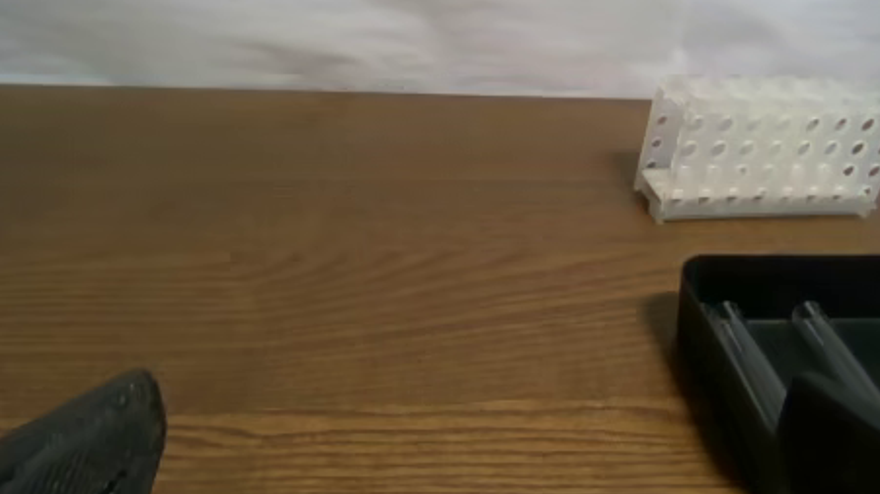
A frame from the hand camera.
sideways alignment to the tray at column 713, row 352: right by 11.0 cm
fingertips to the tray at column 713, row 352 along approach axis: 17.5 cm
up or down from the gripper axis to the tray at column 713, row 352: down
